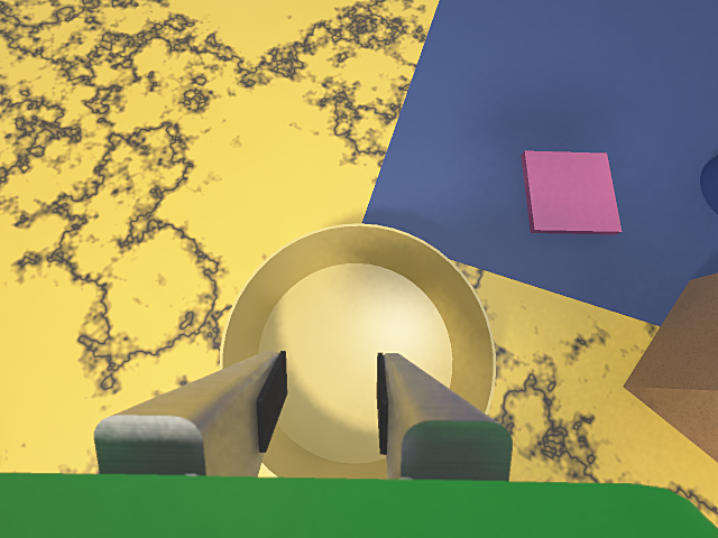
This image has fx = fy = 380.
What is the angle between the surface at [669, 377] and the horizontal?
90°.

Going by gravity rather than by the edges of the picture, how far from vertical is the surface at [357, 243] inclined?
7°.

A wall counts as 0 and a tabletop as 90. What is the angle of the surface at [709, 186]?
5°.

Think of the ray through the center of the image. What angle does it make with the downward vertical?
16°.

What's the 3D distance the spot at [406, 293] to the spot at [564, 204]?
14 cm.

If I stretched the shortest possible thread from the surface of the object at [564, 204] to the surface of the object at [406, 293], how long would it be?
9 cm.

